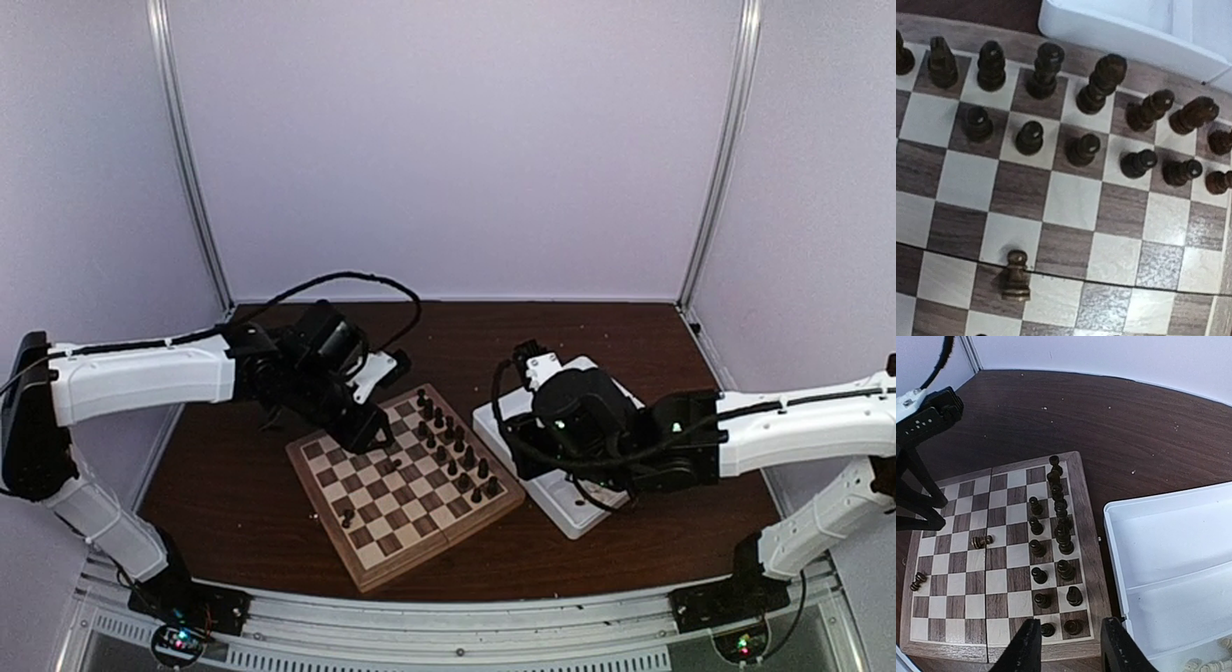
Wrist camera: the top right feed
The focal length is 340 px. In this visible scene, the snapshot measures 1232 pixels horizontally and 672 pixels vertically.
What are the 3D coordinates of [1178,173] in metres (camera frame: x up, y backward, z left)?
(-0.003, -0.195, -0.069)

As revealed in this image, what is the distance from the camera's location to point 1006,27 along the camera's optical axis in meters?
0.230

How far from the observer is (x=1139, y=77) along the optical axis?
0.707 ft

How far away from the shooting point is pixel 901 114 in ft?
0.598

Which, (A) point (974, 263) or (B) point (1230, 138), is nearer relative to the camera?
(A) point (974, 263)

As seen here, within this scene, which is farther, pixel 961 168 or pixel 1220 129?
pixel 1220 129

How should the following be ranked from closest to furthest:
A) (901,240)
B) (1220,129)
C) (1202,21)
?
(901,240)
(1220,129)
(1202,21)

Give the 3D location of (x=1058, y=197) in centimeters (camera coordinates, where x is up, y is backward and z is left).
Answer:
(-1.6, -19.1, 0.3)

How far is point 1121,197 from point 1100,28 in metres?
0.109

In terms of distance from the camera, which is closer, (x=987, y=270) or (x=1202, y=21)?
(x=987, y=270)

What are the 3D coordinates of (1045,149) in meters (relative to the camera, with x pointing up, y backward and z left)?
(0.011, -0.195, 0.010)

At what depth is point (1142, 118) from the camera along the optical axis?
0.196 meters

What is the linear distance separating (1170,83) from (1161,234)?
3.96 inches

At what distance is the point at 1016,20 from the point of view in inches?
9.17

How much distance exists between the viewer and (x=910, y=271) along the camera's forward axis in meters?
0.169

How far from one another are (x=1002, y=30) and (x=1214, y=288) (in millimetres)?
218

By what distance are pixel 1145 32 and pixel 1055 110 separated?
7.9 centimetres

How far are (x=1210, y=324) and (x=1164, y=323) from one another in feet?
0.120

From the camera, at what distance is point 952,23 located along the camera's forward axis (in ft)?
0.650

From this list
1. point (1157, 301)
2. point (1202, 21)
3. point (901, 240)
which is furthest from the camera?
point (1202, 21)

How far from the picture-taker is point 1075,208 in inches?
7.57

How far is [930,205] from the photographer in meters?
0.177

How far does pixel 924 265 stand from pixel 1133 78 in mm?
172
